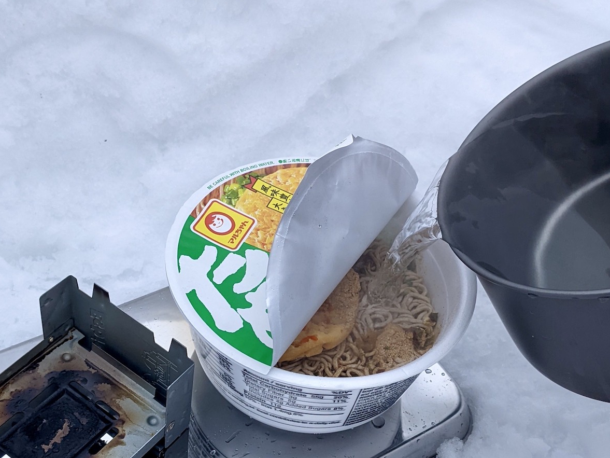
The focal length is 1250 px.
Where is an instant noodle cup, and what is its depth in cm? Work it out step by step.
Pixel: (289, 277)
Edges: (268, 424), (350, 137)
Size in pixels = sqrt((350 - 268)**2 + (424 - 137)**2) = 298 px
Actual size ~ 13.3 cm
Depth = focal length * actual size / size in pixels = 1250 * 13.3 / 298 = 55.8 cm
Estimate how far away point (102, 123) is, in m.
0.752
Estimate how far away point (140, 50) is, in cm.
75.2
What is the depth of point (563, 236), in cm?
60.2
